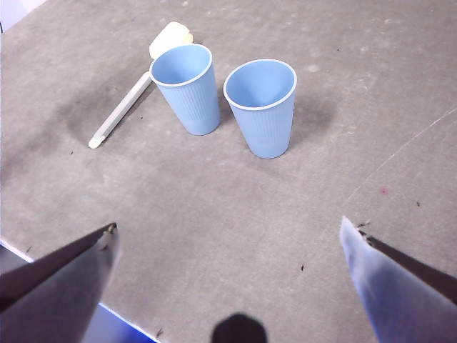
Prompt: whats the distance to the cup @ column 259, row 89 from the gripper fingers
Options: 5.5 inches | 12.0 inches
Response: 12.0 inches

